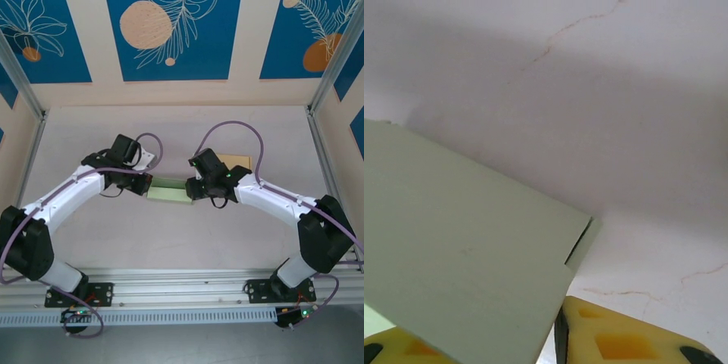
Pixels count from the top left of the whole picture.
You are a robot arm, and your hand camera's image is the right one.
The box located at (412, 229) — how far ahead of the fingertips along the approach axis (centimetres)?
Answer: 1.8 cm.
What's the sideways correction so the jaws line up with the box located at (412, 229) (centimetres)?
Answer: Left by 3.8 cm.
